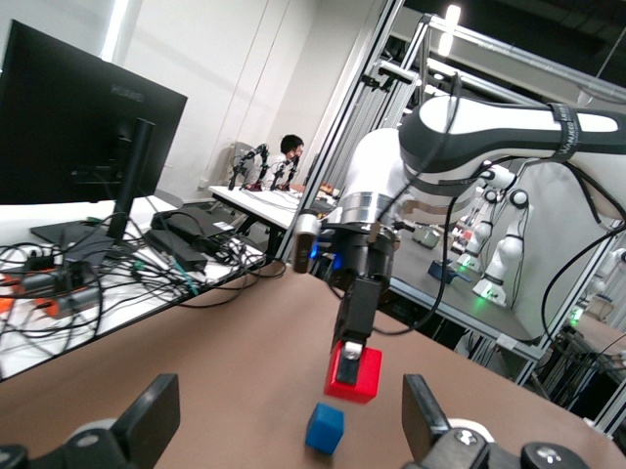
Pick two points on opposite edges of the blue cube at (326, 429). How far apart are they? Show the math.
Actual size ≈ 5.6 cm
Edge pixels: (309, 421), (341, 436)
Apparent size = √((341 − 309)² + (436 − 421)²) = 35 px
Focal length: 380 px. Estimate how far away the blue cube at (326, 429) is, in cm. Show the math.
Depth = focal length × actual size / apparent size = 380 × 5.6 / 35 = 60.8 cm
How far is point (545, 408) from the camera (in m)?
1.16
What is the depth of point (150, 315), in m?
0.78
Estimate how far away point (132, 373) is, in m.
0.60
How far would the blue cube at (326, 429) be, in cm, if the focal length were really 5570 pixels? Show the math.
Depth = focal length × actual size / apparent size = 5570 × 5.6 / 35 = 891.2 cm
